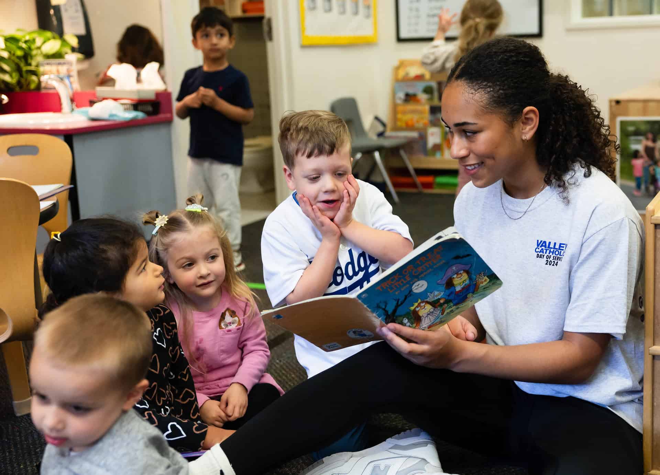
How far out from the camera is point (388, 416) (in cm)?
188

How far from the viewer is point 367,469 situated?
51.7 inches

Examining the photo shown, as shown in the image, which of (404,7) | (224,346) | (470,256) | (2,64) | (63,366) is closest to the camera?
(63,366)

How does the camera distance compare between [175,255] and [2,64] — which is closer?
[175,255]

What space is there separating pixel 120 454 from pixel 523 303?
74 cm

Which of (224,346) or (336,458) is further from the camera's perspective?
(224,346)

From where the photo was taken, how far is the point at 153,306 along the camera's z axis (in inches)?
52.1

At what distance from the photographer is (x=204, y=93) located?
10.5 ft

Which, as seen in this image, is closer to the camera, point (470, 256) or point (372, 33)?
point (470, 256)

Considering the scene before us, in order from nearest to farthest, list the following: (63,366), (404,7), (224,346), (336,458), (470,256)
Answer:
1. (63,366)
2. (470,256)
3. (336,458)
4. (224,346)
5. (404,7)

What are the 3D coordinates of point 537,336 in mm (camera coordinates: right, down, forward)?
(374, 178, 1248)

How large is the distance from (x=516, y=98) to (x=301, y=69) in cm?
342

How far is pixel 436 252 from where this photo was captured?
1.04 metres

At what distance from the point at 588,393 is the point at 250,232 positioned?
3.10 m

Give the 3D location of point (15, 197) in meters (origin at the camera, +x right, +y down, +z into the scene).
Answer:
(-0.75, -0.09, 1.65)

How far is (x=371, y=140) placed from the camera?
4.87 meters

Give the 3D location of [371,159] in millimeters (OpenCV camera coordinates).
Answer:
(316, -591, 5246)

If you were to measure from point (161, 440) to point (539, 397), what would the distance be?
2.19 feet

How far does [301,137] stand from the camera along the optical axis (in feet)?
4.51

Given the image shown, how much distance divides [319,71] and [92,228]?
3.56 m

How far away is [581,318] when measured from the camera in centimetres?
116

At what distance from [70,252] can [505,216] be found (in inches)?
31.8

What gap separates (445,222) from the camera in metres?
4.15
